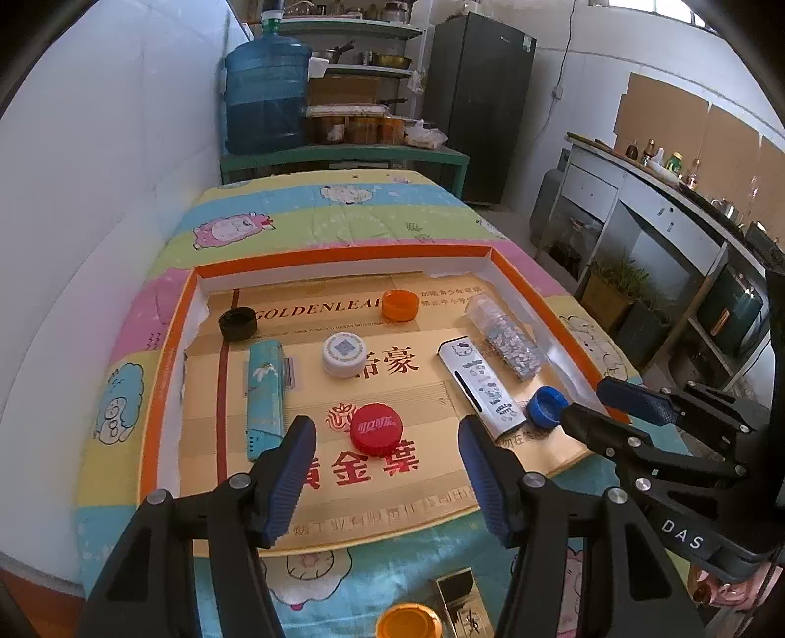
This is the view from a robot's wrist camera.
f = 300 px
If the image is turned a quarter turn clockwise, does the patterned tube end up higher or lower than the black cap at (x=238, y=324)? Lower
A hand reaching in from which edge of the photo is less likely to knock the blue cap at (x=546, y=406), left or right? Left
If a card slides sideways across the lens and the patterned tube is still visible after the black cap at (x=238, y=324) is hidden, which side did the card come from, left or right? Left
